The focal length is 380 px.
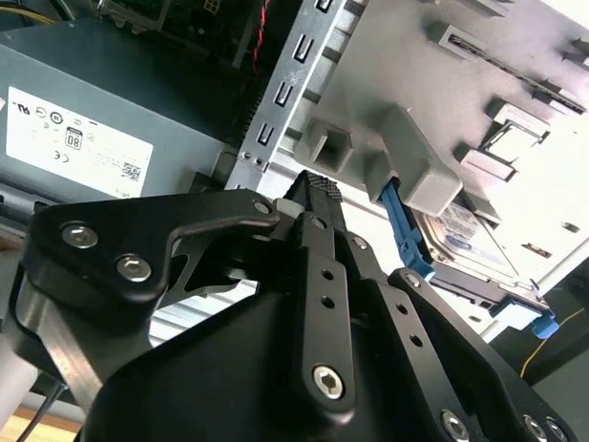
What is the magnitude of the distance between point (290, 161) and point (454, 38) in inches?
6.98

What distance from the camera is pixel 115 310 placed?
6.6 centimetres

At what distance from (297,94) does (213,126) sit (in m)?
0.063

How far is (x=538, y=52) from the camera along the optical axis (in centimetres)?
31.5

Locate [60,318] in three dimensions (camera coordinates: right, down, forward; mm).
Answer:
(-42, 18, 67)

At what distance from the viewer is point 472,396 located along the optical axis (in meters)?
0.090

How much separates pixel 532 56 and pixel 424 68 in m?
0.088

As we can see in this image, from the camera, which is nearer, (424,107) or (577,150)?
(424,107)

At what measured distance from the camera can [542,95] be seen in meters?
0.320

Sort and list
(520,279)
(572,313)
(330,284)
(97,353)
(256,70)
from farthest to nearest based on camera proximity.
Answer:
(572,313) > (520,279) > (256,70) > (330,284) > (97,353)

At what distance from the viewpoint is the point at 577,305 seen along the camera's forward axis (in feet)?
5.181

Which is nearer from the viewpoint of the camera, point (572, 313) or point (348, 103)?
point (348, 103)

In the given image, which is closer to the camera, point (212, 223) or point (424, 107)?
point (212, 223)

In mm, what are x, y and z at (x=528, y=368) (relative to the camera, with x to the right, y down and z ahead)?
(1109, 698, 1797)

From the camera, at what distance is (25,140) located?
20.8 centimetres

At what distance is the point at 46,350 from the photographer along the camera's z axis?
77mm

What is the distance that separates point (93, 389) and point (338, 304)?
1.96 inches

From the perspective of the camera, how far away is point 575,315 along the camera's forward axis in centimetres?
161.2

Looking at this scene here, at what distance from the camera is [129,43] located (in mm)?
263

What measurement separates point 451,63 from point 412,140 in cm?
9.9

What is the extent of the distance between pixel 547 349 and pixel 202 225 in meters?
2.110

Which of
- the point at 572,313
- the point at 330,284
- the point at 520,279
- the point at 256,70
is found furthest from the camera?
the point at 572,313

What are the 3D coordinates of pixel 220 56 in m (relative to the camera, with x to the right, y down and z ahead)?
(-0.061, -0.136, 0.310)
